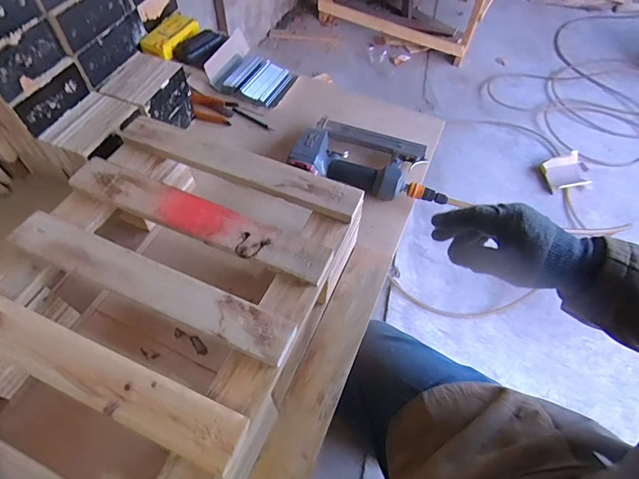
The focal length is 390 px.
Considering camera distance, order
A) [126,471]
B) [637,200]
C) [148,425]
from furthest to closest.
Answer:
[637,200] > [126,471] > [148,425]

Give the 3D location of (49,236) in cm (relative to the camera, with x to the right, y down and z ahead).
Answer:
(-31.3, -0.4, 45.2)

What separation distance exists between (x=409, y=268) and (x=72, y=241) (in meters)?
1.05

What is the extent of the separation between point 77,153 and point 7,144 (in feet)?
0.51

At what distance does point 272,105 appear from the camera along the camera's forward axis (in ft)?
2.61

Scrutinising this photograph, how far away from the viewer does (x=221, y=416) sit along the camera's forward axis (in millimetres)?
351

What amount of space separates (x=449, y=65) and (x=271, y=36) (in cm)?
80.8

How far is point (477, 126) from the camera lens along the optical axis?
1.62 metres

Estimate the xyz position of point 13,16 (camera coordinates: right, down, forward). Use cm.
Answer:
(-37.6, -27.4, 47.8)

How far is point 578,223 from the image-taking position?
147.1 centimetres

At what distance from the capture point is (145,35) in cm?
78.5

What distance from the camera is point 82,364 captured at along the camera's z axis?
1.210 ft

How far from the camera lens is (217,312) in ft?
1.32

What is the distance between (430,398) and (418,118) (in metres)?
0.56

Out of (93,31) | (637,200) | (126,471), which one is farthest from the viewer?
(637,200)

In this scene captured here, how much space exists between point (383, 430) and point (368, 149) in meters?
0.48

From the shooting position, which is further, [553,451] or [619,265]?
[553,451]

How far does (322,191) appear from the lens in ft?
1.69

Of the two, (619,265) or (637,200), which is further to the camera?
(637,200)

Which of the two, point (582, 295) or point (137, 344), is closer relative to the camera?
point (582, 295)

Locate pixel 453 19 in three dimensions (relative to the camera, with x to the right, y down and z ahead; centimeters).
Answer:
(66.0, -108.8, 192.5)

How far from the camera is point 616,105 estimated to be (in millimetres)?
1816

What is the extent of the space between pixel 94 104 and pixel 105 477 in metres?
0.51
